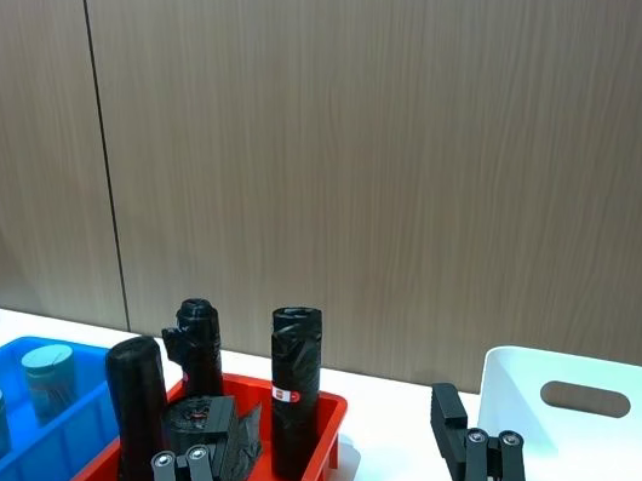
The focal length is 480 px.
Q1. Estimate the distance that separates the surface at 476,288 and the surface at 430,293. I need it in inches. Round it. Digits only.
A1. 2

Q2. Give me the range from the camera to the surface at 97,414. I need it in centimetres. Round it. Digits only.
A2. 47

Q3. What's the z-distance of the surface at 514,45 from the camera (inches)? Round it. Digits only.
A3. 19

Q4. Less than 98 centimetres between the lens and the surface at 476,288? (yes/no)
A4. Yes.

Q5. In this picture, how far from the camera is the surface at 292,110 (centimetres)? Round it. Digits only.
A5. 57

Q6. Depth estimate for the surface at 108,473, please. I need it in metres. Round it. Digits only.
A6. 0.38

